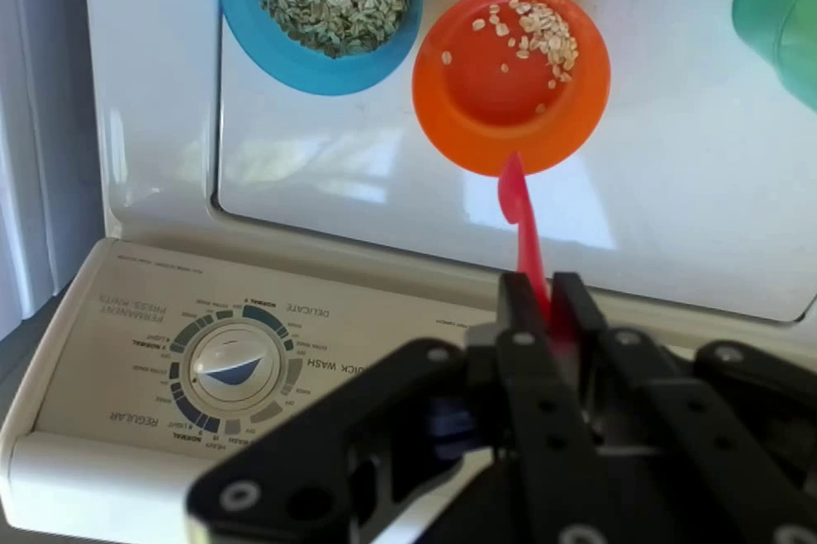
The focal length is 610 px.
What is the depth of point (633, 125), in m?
0.431
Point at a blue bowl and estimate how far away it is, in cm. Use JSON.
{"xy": [325, 76], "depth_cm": 39.0}
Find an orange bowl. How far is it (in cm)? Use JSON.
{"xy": [476, 101], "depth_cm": 41.7}
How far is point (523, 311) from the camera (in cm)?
14.3
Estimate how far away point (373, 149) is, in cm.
44.9
